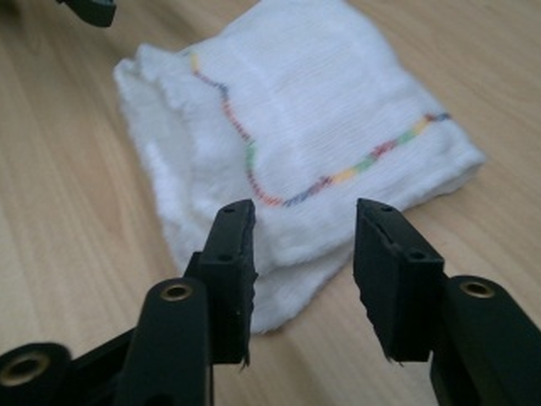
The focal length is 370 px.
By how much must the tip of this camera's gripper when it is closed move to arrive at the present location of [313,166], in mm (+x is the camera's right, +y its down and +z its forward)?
(8, -24, 43)

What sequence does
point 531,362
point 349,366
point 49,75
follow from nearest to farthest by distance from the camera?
1. point 531,362
2. point 349,366
3. point 49,75

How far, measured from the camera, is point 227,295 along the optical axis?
0.238 ft

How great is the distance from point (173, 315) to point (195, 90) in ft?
0.392

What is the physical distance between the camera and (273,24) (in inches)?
7.25

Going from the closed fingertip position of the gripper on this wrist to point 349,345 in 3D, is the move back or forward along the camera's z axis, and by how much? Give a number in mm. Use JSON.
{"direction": "forward", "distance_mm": 24}

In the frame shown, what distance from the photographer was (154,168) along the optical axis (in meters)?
0.158

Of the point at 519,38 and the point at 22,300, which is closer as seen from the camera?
the point at 22,300

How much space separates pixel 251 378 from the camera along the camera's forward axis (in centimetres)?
12.9

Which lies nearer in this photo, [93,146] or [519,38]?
[93,146]

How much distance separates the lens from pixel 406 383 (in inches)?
5.13

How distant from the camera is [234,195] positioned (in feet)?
0.480

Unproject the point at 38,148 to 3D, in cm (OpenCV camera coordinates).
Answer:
(-11.5, -2.7, 18.2)

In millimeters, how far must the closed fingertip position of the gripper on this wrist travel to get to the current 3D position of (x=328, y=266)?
42

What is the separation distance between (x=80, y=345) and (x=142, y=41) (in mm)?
182

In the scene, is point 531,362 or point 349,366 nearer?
point 531,362

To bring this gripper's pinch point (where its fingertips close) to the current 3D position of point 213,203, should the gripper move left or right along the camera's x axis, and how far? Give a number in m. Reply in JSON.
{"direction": "left", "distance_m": 0.031}

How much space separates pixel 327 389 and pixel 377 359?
0.022m

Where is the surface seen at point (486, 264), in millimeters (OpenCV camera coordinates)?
(93, 27, 156)

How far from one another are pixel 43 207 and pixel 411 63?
0.723 ft

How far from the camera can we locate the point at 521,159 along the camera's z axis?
18.9 cm

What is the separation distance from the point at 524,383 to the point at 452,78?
0.215m

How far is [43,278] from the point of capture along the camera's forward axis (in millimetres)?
147

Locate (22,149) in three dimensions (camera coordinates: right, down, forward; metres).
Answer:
(-0.122, -0.026, 0.181)

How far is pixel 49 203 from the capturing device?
0.165 meters

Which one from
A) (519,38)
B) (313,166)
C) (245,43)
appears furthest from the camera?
(519,38)

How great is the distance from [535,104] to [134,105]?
0.736 feet
